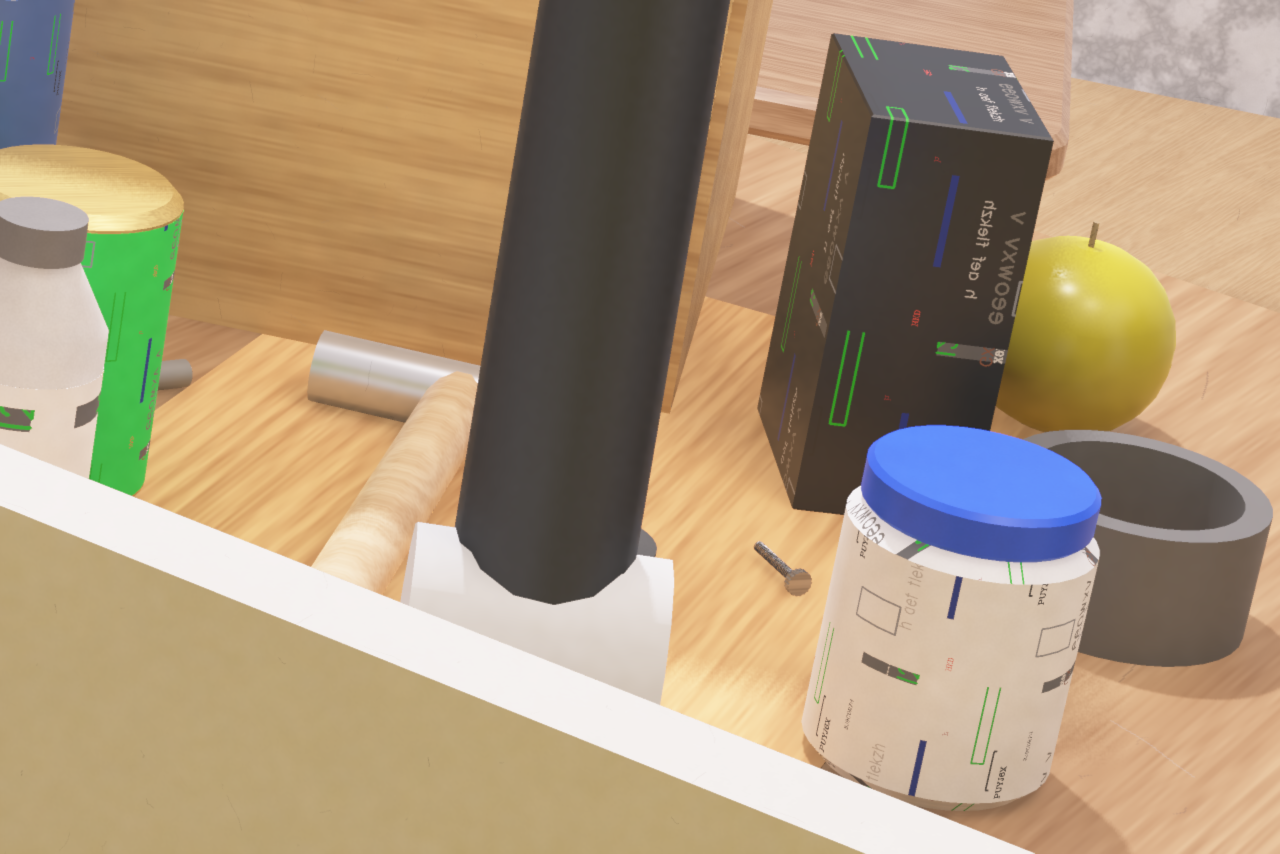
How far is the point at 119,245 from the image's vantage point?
1472 mm

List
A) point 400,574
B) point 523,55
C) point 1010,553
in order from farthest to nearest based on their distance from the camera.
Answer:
point 523,55 → point 400,574 → point 1010,553

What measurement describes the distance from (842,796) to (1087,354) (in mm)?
1044

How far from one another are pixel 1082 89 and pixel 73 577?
3713 millimetres

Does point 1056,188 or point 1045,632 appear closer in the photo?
point 1045,632

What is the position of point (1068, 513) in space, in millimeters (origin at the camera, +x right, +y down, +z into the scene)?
(134, 27, 1393)

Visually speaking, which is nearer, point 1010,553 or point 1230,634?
point 1010,553

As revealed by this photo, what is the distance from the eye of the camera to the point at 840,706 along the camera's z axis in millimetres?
1417

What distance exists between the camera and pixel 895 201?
1585 mm

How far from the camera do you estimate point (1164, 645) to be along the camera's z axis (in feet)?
5.09

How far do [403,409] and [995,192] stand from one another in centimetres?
23.0

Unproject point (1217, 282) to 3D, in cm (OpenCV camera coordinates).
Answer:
(50.5, -12.6, 389.7)

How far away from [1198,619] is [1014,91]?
0.695ft

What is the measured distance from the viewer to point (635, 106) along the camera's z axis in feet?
3.34

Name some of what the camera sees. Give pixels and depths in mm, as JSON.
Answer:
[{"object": "bottle", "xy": [48, 334], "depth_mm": 1415}, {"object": "bolt", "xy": [793, 578], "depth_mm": 1551}]

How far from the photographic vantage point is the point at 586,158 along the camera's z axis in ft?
3.34

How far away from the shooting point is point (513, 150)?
166.0 cm

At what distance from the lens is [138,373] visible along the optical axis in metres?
1.50
